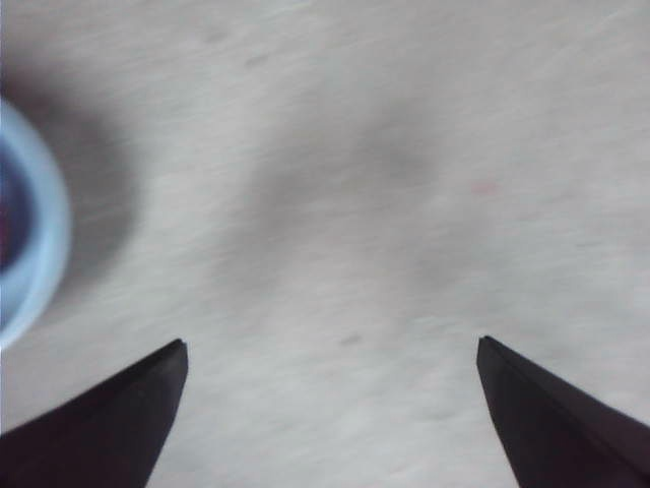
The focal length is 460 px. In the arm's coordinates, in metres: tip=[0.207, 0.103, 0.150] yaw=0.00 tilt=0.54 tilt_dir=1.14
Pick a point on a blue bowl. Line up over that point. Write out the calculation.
Blue bowl: pixel (35, 203)
Where the gripper would land: (273, 322)
Offset right in the picture ≈ -0.110 m
Offset up in the picture ≈ 0.053 m
Picture right, in the arm's axes = (cos(yaw), sin(yaw)) = (cos(0.00), sin(0.00)) = (1.000, 0.000)
Picture up, in the arm's axes = (-sin(yaw), cos(yaw)) = (0.000, 1.000)
Move = offset right · picture right + offset up · picture up = -0.110 · (1.000, 0.000) + 0.053 · (0.000, 1.000) = (-0.110, 0.053) m
New position = tip + move = (0.207, 0.103) + (-0.110, 0.053) = (0.097, 0.156) m
Length of the move = √((-0.110)² + 0.053²) = 0.122 m
Lined up to begin with (within 0.02 m)? 0.122 ≥ 0.02, so no
